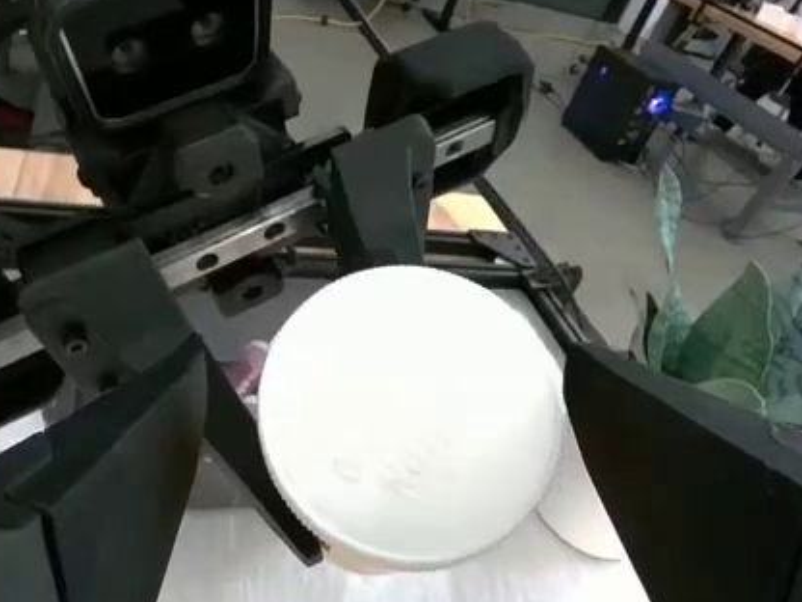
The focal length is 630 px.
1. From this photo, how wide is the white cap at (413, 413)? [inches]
1.7 in.
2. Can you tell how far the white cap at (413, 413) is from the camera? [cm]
9.3 cm.
